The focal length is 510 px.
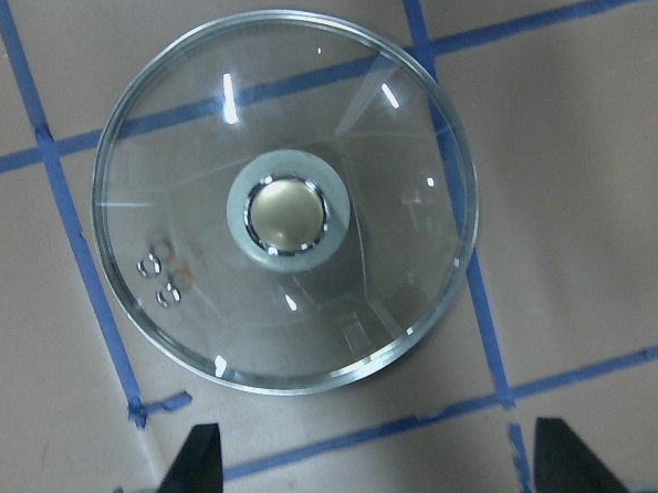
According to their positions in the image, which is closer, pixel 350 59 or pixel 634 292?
pixel 350 59

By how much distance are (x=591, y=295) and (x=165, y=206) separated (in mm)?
287

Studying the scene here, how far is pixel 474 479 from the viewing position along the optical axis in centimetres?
35.9

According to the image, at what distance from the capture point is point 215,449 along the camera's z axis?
14.1cm

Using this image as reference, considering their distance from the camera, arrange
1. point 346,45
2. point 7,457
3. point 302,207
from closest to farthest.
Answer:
1. point 302,207
2. point 346,45
3. point 7,457

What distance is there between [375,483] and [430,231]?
18.0 centimetres

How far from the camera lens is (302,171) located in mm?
274

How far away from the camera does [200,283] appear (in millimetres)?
330

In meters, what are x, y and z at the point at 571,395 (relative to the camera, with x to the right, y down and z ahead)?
(0.169, 0.104, 0.354)

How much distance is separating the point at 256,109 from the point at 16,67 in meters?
0.144

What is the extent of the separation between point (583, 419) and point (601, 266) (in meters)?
0.109

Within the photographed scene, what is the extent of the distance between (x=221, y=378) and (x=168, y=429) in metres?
0.051

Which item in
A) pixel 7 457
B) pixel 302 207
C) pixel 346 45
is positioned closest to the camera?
pixel 302 207

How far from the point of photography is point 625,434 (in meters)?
0.360

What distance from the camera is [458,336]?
0.344 m

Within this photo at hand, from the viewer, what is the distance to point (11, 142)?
12.30 inches

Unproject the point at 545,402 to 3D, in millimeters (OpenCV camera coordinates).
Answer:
(151, 109, 354)

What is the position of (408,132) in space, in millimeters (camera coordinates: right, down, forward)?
(50, -72, 322)

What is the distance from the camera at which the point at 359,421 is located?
34.9 centimetres

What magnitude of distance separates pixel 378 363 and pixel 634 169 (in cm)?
21.2

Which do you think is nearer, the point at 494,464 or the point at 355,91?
the point at 355,91

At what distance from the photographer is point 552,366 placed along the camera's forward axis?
0.350m

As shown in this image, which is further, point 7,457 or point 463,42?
point 7,457
